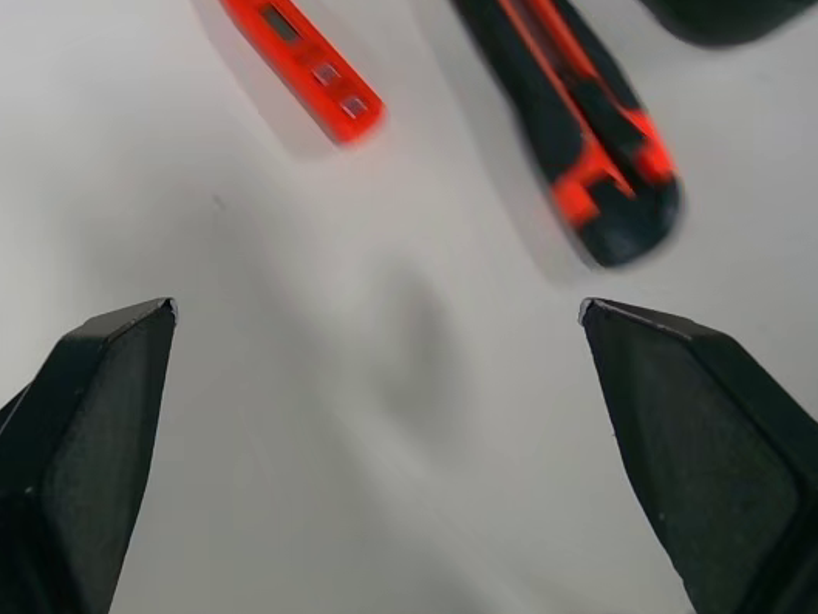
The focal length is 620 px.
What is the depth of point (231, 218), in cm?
15.8
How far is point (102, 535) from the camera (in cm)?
7.2
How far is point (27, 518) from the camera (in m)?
0.06
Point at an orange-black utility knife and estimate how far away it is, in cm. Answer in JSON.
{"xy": [602, 156], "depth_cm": 16.6}
